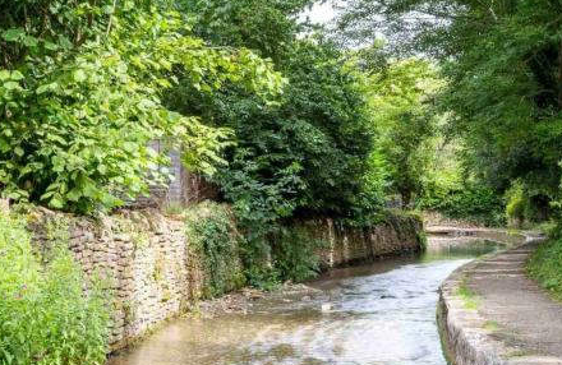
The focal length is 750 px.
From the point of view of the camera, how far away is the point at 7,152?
827cm

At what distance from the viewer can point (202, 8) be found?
17384 millimetres

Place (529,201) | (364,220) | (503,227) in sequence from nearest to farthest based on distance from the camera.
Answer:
1. (364,220)
2. (529,201)
3. (503,227)

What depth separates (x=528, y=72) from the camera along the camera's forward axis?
14.6 metres

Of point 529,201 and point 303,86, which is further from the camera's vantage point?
point 529,201

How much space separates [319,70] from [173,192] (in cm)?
634

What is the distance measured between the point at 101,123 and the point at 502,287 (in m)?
7.06

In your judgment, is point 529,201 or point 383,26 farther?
point 529,201

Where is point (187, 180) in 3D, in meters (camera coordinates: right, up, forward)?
(-2.06, 0.04, 16.54)

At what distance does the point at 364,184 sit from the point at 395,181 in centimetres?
1857

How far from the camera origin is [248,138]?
1812 centimetres

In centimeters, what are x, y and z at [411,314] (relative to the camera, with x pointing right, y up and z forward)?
(227, -230, 1302)

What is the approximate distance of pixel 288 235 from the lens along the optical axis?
64.2 ft

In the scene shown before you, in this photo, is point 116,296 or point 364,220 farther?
point 364,220

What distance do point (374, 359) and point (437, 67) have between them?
12475 mm

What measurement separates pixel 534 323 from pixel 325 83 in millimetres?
12765

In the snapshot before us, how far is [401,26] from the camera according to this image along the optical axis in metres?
18.1

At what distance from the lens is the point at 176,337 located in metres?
10.7

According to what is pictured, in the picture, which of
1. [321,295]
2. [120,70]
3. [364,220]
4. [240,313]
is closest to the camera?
[120,70]

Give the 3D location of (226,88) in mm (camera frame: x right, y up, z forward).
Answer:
(-1314, 2262, 18333)

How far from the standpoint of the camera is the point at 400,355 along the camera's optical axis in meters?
9.34

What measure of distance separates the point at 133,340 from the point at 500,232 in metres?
36.1

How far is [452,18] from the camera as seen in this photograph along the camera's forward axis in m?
17.5
